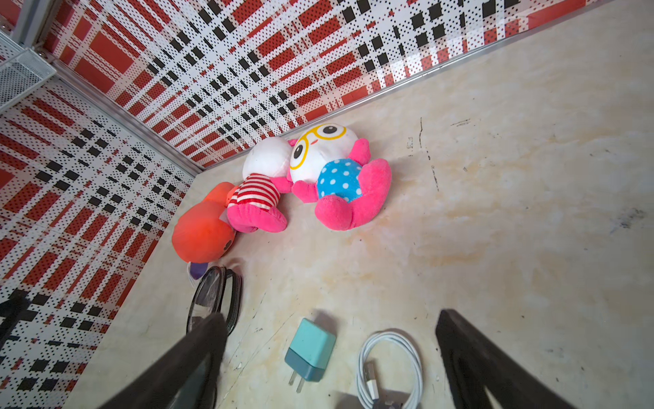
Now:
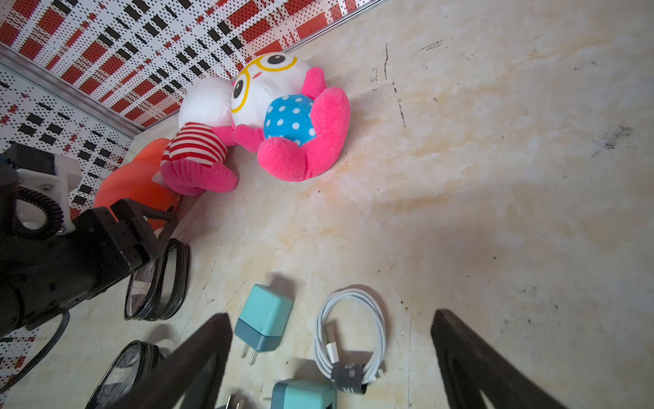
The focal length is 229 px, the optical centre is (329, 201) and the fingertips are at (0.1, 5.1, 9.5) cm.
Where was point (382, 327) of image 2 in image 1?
[419, 371]
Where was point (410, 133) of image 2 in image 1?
[443, 196]
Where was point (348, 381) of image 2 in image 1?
out of view
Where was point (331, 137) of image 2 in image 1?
[374, 197]
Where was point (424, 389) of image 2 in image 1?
out of view
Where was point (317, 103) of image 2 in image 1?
[365, 170]
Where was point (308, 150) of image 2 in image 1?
[355, 206]
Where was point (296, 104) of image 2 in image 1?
[345, 168]
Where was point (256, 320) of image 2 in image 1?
[305, 351]
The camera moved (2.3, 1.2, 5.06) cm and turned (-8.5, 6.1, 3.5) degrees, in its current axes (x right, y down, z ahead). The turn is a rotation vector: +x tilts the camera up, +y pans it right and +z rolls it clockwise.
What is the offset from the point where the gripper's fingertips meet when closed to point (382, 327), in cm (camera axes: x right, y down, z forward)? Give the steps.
Match in image 1: (419, 371)
Lens distortion: small, but non-square pixels can throw off triangulation
Depth: about 18.2 cm
Right of the camera: about 4.2 cm
Down from the camera: about 9.4 cm
Offset = (right, down, depth) - fingertips = (4.2, 9.4, 18.2) - (0.1, 5.1, 9.5) = (4.1, 4.3, 8.7) cm
Would the fingertips close on that exact spot? no
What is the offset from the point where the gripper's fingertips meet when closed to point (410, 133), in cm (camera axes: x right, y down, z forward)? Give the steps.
Match in image 1: (443, 196)
Lens distortion: small, but non-square pixels can throw off triangulation
Depth: about 24.8 cm
Right of the camera: about 8.8 cm
Down from the camera: about -6.9 cm
Offset = (right, down, depth) - fingertips = (8.8, -6.9, 24.8) - (0.1, 5.1, 9.5) = (8.7, -12.0, 15.3) cm
Would the fingertips close on that exact spot? no
